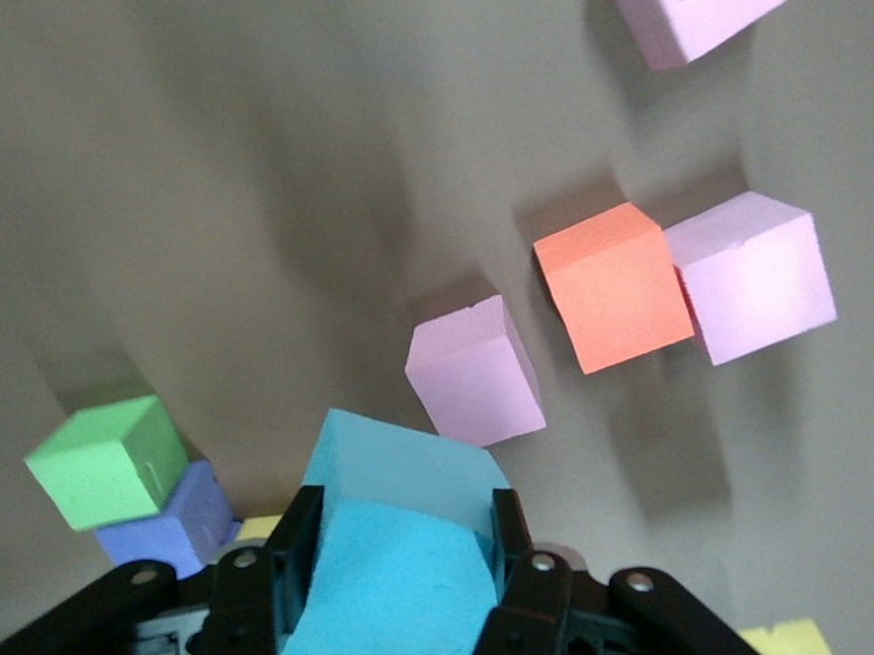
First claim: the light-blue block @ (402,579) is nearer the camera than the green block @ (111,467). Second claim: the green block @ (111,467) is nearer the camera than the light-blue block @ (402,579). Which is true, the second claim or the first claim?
The first claim.

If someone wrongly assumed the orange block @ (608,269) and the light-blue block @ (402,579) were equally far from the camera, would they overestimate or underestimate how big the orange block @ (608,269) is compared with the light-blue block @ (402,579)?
Underestimate.

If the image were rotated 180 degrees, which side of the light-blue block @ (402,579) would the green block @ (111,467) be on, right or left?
Right.

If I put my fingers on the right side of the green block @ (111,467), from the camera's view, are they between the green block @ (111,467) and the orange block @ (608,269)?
Yes.

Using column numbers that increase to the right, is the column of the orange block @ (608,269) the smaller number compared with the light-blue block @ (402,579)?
No.

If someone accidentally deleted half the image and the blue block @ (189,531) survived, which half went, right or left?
Right.

